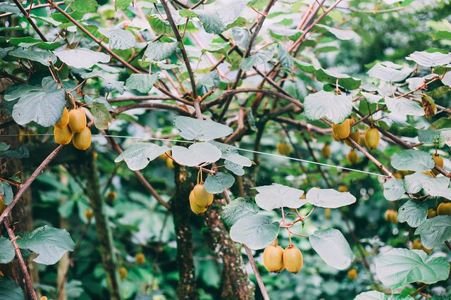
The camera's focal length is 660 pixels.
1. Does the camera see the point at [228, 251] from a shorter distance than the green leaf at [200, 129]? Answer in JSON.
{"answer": false}
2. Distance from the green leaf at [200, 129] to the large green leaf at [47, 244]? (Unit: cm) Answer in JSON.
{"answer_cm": 43.7}
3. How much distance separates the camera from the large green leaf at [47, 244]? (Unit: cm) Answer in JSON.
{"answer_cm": 150.1}
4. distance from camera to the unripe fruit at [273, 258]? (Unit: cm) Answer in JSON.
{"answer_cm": 145.1}
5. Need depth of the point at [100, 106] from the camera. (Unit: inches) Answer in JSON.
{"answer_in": 65.2}
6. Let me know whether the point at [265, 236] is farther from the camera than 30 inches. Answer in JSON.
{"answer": true}
